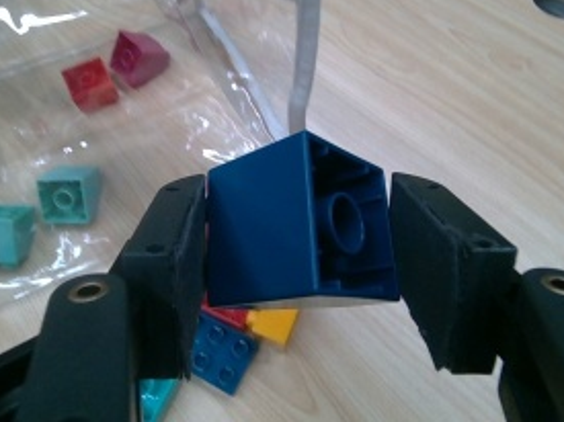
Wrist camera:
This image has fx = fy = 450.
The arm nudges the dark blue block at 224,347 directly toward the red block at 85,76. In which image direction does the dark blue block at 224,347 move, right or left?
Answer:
left
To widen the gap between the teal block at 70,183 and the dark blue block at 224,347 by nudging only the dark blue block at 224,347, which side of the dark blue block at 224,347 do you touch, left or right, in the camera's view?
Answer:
left
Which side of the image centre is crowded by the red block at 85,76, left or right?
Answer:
left
